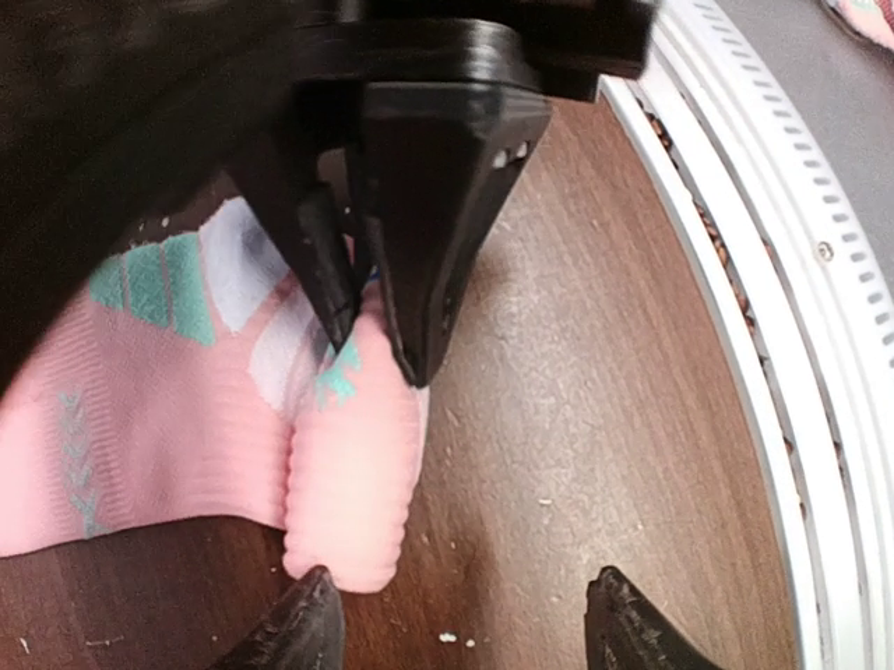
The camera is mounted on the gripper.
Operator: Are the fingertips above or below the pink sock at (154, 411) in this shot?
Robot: Below.
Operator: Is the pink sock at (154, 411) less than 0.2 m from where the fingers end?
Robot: Yes.
